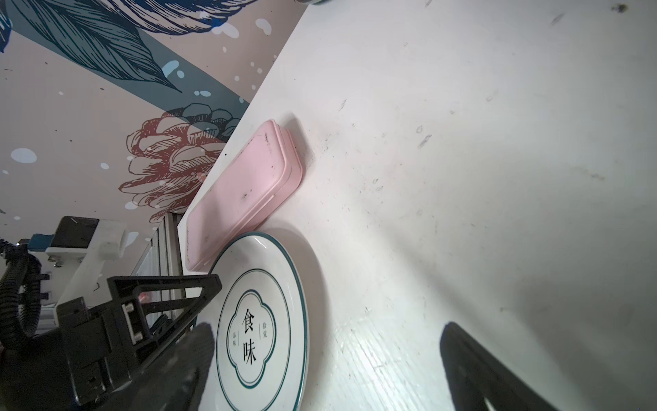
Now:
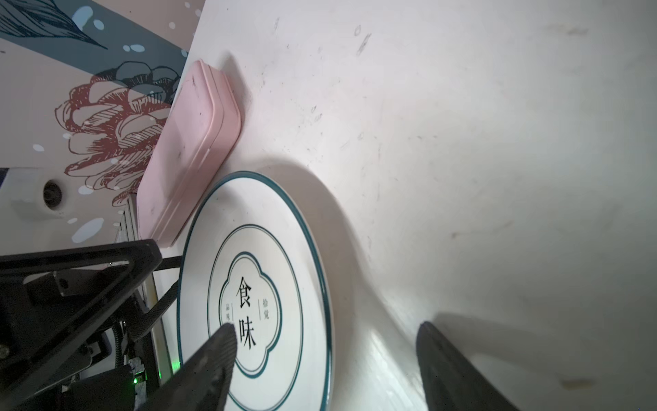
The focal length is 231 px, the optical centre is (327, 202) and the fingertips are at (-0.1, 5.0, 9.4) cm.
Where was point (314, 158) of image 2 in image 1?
[374, 221]
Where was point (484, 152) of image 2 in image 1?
[527, 247]
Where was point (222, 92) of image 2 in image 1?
[290, 150]
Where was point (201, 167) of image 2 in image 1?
[262, 208]
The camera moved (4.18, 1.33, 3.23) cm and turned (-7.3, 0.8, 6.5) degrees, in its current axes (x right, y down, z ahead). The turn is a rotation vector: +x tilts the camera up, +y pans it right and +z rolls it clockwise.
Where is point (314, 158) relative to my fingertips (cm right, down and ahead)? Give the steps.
Match in image 1: (374, 221)
Lens distortion: small
Without the rotation = (374, 221) rotated by (7.3, -0.8, -6.5) degrees = (371, 186)
Parallax in x = 371 - 314 = 57 px
Pixels from centre = 371 - 327 = 44 px
Depth = (focal length * move right - pixels from centre * move ahead) / parallax = (231 * 4.18 - 44 * 3.23) / 57 = (965.58 - 142.12) / 57 = 823.46 / 57 = 14.4 cm
Right of the camera ≈ -0.8 cm
Down from the camera ≈ -2.5 cm
Offset = (right, down, depth) - fingertips = (-0.8, -2.5, 14.4) - (-0.1, 5.0, 9.4) = (-0.7, -7.5, 5.0) cm
Would the fingertips close on that exact spot? no
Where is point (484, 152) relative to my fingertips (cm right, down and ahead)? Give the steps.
Match in image 1: (527, 247)
Lens distortion: small, but non-square pixels can throw off triangulation
Depth ≈ 8.9 cm
Right of the camera = (x - centre x) * depth / focal length = (484 - 327) * 8.9 / 231 = 6.0 cm
Down from the camera = (y - centre y) * depth / focal length = (152 - 202) * 8.9 / 231 = -1.9 cm
Offset = (right, down, depth) - fingertips = (6.0, -1.9, 8.9) - (-0.1, 5.0, 9.4) = (6.1, -6.9, -0.5) cm
Would the fingertips close on that exact spot? no
